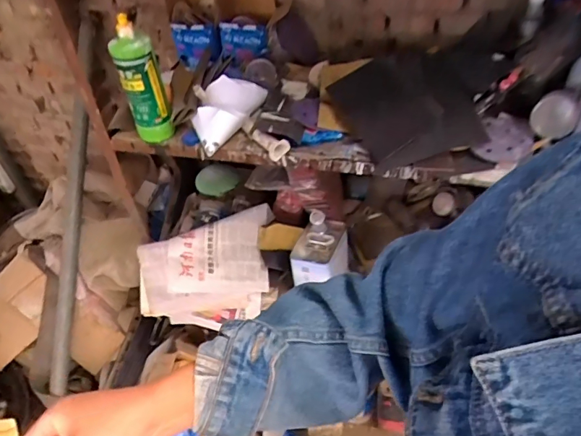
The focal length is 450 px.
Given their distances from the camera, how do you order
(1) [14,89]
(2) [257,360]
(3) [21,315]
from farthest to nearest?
(1) [14,89] > (3) [21,315] > (2) [257,360]

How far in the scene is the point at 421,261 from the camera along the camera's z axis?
1.198 ft

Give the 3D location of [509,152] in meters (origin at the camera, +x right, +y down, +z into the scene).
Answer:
(0.421, -0.126, 0.856)

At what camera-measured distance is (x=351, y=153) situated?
921 mm

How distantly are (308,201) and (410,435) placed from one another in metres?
1.038

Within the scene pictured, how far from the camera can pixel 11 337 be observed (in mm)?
1316

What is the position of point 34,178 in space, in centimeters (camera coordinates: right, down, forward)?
(-112.6, -17.3, 196.1)

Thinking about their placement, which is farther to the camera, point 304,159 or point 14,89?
point 14,89

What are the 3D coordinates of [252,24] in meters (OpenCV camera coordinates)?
(-0.096, -0.489, 1.129)

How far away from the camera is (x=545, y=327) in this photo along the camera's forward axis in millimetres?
240

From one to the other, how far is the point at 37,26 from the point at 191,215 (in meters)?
0.713

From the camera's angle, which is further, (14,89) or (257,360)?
(14,89)

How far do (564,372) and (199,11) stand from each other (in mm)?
1316

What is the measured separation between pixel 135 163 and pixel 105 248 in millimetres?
401

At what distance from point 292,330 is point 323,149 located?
22.55 inches

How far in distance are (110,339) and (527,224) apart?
4.498 ft

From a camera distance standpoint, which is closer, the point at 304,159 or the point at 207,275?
the point at 304,159

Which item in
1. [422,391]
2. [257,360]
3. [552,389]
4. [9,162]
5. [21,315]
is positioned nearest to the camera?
[552,389]

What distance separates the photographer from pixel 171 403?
36.7 centimetres

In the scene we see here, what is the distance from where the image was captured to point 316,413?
42.7cm

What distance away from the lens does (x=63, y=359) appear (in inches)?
50.67

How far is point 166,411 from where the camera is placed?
364mm

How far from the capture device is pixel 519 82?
895 millimetres
